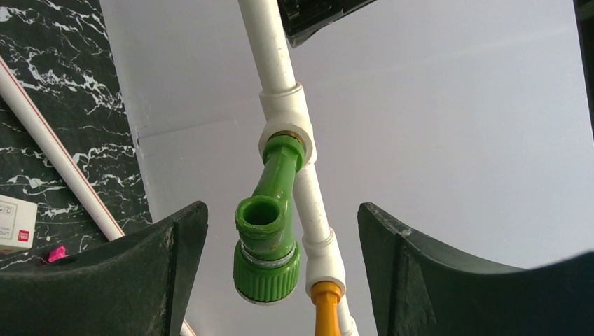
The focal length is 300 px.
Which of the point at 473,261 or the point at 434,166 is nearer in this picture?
the point at 473,261

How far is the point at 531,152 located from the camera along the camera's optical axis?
0.633 metres

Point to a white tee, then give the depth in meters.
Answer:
(286,119), 0.208 meters

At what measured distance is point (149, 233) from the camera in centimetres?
9.8

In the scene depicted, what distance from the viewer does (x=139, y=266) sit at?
0.271 ft

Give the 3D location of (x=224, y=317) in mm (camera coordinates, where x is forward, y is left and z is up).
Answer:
(710, 172, -344)

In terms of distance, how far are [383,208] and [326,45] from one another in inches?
14.61

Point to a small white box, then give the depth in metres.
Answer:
(14, 223), 0.337 metres

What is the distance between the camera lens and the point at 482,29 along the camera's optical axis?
2.028 feet

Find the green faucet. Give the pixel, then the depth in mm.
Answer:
(269, 238), 121 mm

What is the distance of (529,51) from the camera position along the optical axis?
2.019 feet

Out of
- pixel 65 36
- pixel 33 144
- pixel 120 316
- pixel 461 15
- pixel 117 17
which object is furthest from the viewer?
pixel 117 17

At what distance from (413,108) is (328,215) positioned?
293mm

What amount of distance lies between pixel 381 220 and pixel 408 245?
2.5 cm

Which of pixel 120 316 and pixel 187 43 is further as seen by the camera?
pixel 187 43

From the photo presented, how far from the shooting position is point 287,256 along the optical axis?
6.28 inches

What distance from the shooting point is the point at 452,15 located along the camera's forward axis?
620 mm

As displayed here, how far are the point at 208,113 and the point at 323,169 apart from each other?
28.2 cm

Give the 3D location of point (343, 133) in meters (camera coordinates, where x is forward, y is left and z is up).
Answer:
(0.657, -0.099, 0.082)

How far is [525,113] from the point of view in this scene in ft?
2.055
